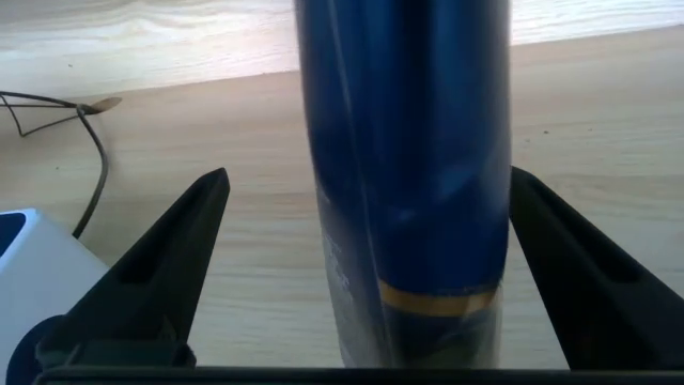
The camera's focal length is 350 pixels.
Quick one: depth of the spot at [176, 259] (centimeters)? 8.2 cm
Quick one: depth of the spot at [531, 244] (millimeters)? 99 mm
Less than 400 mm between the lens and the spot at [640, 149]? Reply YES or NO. YES
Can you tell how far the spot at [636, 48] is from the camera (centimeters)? 29.8 cm
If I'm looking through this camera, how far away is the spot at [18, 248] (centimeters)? 15.5 cm
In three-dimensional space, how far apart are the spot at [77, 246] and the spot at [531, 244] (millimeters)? 212 mm
